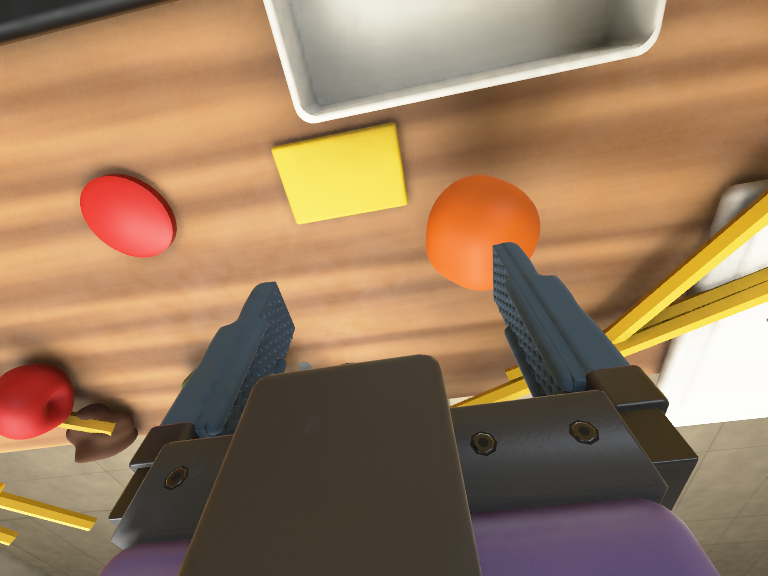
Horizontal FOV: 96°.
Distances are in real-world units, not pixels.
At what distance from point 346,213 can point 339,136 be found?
0.058 meters

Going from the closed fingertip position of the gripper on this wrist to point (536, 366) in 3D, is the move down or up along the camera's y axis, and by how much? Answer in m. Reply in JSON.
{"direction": "down", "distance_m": 0.024}

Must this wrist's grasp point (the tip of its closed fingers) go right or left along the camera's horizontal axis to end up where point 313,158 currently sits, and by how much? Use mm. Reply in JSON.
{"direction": "left", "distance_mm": 53}

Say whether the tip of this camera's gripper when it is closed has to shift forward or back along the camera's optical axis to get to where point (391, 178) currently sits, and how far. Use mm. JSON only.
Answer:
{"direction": "forward", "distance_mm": 108}

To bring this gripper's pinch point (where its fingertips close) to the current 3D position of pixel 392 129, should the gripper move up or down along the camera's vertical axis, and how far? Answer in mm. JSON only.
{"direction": "up", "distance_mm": 113}

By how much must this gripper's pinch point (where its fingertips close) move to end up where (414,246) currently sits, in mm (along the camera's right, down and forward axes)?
(26, -37, 146)

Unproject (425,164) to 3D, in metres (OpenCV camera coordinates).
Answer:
(0.032, -0.095, 0.266)

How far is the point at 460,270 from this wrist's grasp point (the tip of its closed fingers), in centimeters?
7.0

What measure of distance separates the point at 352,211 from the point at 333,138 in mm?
56

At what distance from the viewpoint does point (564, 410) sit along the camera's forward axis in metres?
0.066

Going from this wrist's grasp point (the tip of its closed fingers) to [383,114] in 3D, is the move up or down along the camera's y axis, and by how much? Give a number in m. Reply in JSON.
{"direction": "up", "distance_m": 0.124}

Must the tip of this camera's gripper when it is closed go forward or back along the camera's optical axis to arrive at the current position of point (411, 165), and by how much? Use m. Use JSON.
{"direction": "forward", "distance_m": 0.108}

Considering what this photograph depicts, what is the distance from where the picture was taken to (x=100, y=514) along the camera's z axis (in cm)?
245.9

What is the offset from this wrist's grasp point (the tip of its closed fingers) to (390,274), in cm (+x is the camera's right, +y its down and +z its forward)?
(0.5, -1.3, 16.1)

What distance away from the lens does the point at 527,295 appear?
0.113 metres

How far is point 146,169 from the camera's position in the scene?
0.880 feet

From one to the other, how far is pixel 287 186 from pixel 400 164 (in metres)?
0.089

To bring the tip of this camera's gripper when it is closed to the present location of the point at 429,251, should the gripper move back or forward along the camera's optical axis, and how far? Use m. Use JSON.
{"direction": "forward", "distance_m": 0.065}

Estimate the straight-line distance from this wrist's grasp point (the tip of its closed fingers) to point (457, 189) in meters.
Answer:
0.082

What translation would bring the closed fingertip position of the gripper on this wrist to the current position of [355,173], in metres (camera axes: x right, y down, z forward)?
(-0.023, -0.087, 0.106)
